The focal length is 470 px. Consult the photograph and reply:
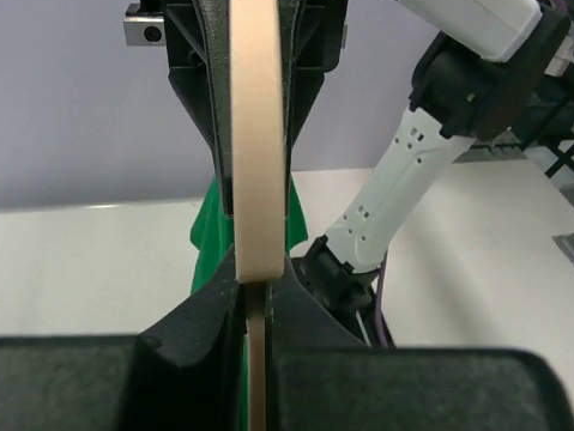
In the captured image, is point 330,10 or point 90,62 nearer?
point 330,10

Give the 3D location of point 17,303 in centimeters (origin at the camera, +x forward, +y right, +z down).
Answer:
(62.5, -36.4, 11.9)

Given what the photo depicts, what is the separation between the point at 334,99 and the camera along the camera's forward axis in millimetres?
764

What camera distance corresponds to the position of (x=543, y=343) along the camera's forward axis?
0.694 m

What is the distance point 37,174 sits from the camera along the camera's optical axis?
73.6cm

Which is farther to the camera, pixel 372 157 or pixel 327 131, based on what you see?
pixel 372 157

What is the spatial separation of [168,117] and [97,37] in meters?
0.157

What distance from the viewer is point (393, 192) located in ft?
1.601

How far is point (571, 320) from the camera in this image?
73.0 cm

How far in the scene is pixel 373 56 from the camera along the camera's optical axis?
0.720m

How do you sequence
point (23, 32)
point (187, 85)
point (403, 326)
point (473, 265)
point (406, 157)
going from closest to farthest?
point (187, 85)
point (406, 157)
point (23, 32)
point (403, 326)
point (473, 265)

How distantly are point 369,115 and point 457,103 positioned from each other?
15.25 inches

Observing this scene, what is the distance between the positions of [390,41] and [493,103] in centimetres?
34.8

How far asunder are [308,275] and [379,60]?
370mm

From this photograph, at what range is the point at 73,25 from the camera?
58.7 cm

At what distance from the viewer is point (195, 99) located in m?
0.148

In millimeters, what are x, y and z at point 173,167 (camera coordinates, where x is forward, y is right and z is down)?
(789, -194, -83)

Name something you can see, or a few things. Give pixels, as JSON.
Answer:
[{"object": "hanger", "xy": [253, 109]}]
